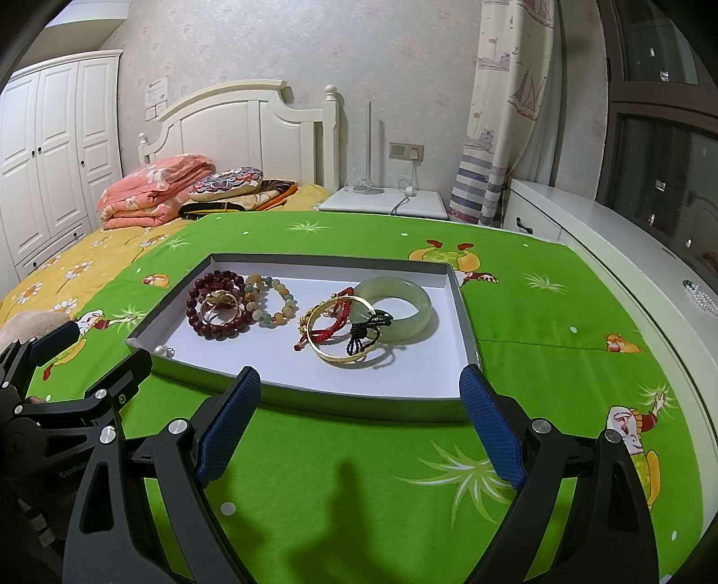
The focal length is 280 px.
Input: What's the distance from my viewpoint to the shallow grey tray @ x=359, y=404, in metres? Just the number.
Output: 0.16
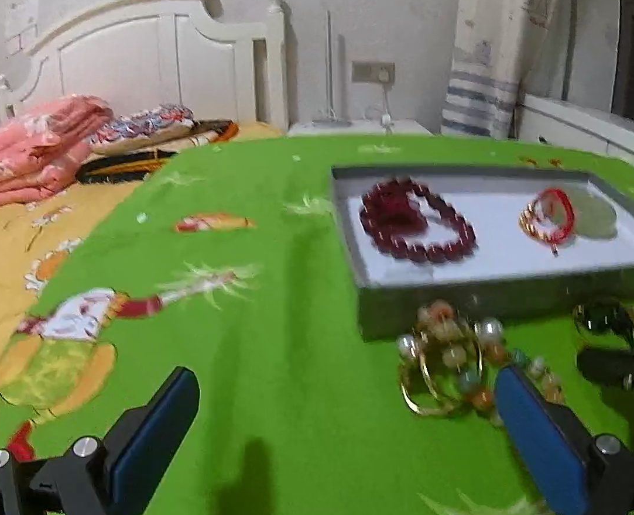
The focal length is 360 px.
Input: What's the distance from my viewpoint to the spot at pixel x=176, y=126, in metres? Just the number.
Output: 1.02
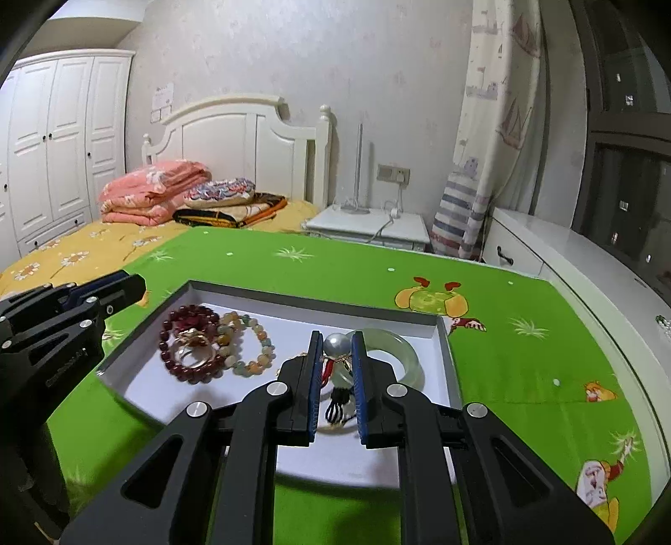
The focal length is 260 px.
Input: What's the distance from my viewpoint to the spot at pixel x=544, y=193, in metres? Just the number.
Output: 0.69
